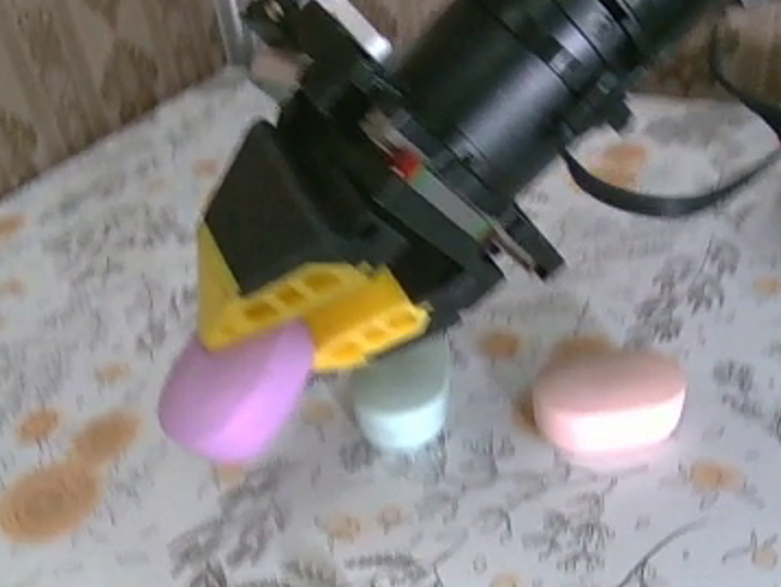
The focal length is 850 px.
Suppose another picture is butted against this photo's right edge. Is the pink pebble-shaped case at (609, 402) nearer that shared border than the opposite edge?
=> yes
For someone standing behind the camera and looking the same way, is the pink pebble-shaped case at (609, 402) to their right or left?
=> right
